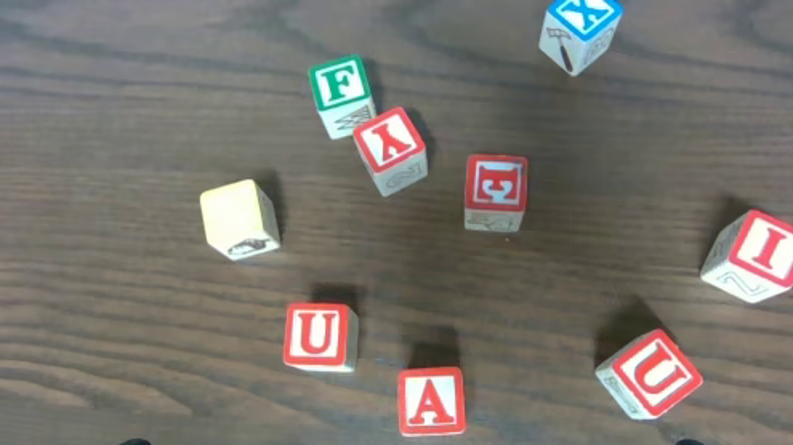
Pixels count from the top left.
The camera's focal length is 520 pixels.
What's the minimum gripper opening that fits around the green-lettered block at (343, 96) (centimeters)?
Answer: 3.0
